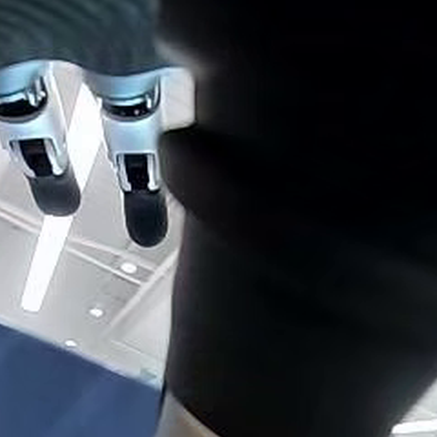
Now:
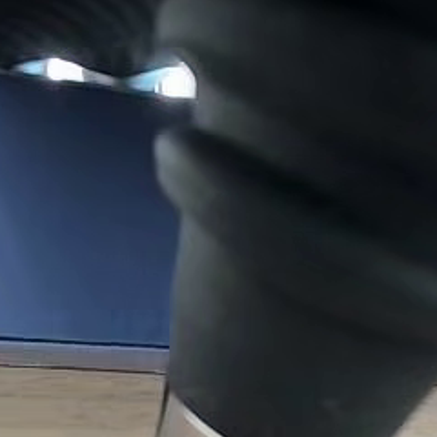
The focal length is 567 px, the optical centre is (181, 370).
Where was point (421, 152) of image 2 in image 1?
on the gripper
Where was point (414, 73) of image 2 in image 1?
on the gripper
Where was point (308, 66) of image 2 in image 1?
on the gripper
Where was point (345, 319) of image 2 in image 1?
on the gripper
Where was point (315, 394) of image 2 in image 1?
on the gripper
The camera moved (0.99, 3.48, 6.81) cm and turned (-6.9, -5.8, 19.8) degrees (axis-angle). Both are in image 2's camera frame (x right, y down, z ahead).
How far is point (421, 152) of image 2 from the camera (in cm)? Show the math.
Same point in image 1: it moves with the camera, so can't triangulate
Depth ≈ 4.9 cm
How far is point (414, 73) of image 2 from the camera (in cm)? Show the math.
Same point in image 1: it moves with the camera, so can't triangulate
Depth ≈ 4.6 cm
